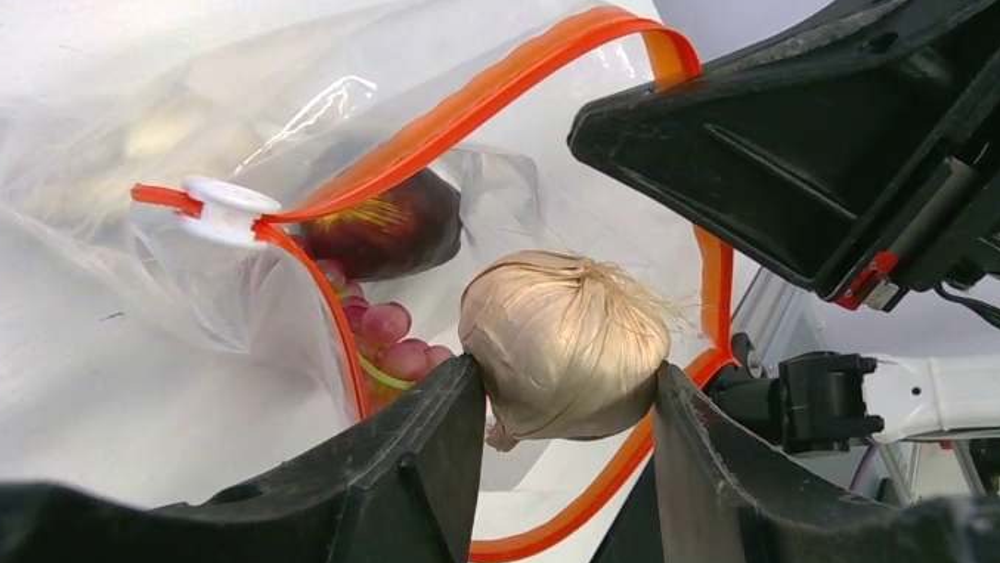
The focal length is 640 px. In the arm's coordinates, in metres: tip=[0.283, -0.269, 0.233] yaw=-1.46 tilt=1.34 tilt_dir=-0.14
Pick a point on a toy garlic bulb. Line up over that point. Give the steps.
Toy garlic bulb: pixel (566, 337)
Going straight down, the gripper lands at: (223, 448)
Error right in the image ≈ -0.015 m (measured parallel to the ground, though from here the point appears right of the landing spot)
Error up in the image ≈ 0.003 m
Image right, in the arm's axes = (cos(yaw), sin(yaw)) = (cos(-1.46), sin(-1.46)) = (0.111, -0.994)
Image up, in the arm's axes = (-sin(yaw), cos(yaw)) = (0.994, 0.111)
Move = error right * image right + error up * image up = -0.015 * (0.111, -0.994) + 0.003 * (0.994, 0.111) = (0.001, 0.015) m
Goal = tip + move = (0.283, -0.269) + (0.001, 0.015) = (0.284, -0.254) m
Length of the move = sqrt(0.001^2 + 0.015^2) = 0.015 m
Already lined up (within 0.02 m)? 0.015 < 0.02, so yes
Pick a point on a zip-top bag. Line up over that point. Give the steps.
Zip-top bag: pixel (93, 163)
Going straight down, the gripper lands at: (223, 448)
Error right in the image ≈ -0.077 m
Error up in the image ≈ 0.116 m
Image right, in the arm's axes = (cos(yaw), sin(yaw)) = (cos(-1.46), sin(-1.46)) = (0.111, -0.994)
Image up, in the arm's axes = (-sin(yaw), cos(yaw)) = (0.994, 0.111)
Move = error right * image right + error up * image up = -0.077 * (0.111, -0.994) + 0.116 * (0.994, 0.111) = (0.107, 0.089) m
Goal = tip + move = (0.283, -0.269) + (0.107, 0.089) = (0.390, -0.180) m
Length of the move = sqrt(0.107^2 + 0.089^2) = 0.139 m
Already lined up (within 0.02 m)? 0.139 >= 0.02, so no
